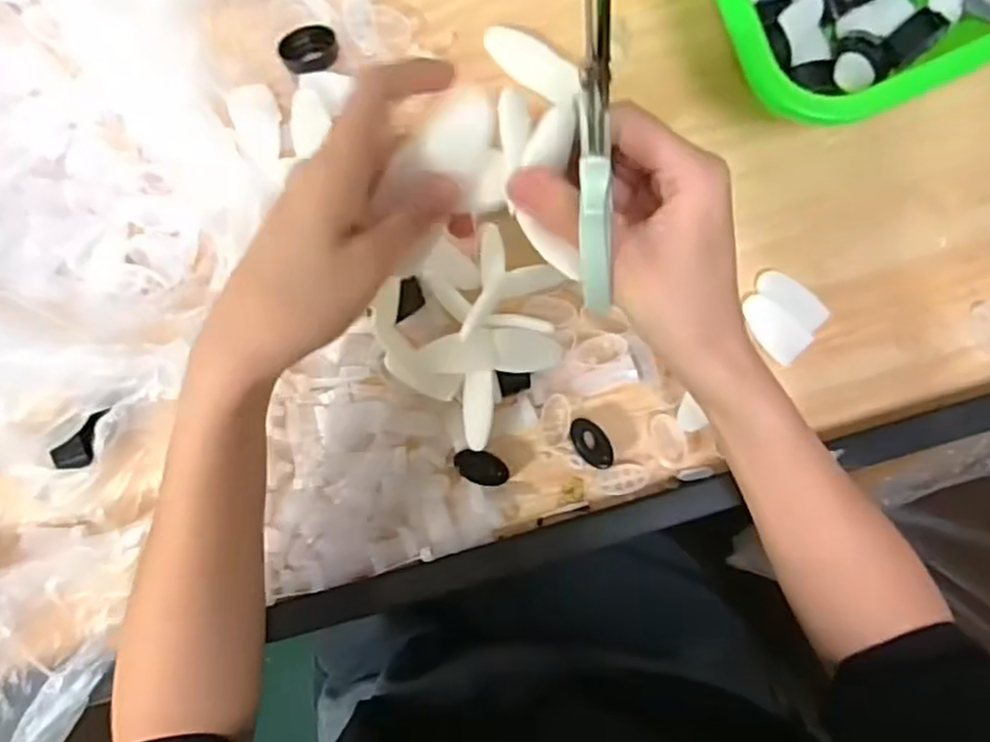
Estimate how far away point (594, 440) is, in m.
0.418
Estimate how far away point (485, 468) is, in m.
0.420
